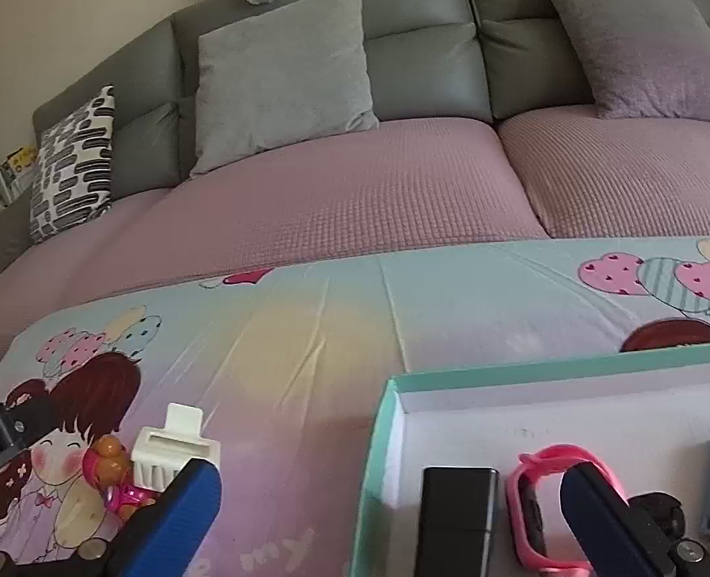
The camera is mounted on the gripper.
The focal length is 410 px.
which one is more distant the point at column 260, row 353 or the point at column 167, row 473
the point at column 260, row 353
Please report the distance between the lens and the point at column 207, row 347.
0.32m
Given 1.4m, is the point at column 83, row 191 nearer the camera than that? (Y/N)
Y
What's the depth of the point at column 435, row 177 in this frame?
0.50m
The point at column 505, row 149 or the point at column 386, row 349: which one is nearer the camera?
the point at column 386, row 349
